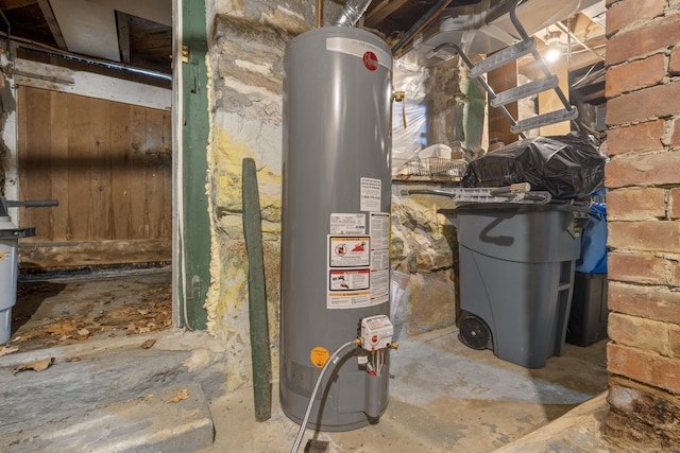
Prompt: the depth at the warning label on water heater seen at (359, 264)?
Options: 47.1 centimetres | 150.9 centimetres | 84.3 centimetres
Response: 150.9 centimetres

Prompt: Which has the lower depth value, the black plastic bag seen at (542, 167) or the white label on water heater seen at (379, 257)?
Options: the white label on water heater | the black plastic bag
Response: the white label on water heater

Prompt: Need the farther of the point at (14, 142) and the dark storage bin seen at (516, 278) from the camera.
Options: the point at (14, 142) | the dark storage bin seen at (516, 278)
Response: the point at (14, 142)

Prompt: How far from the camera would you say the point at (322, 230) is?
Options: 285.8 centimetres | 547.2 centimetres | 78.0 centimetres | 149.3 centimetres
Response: 149.3 centimetres

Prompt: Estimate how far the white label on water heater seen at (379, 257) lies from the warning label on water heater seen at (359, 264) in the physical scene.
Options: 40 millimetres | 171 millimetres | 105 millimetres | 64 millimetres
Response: 105 millimetres

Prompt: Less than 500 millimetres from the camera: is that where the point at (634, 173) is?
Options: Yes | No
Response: No

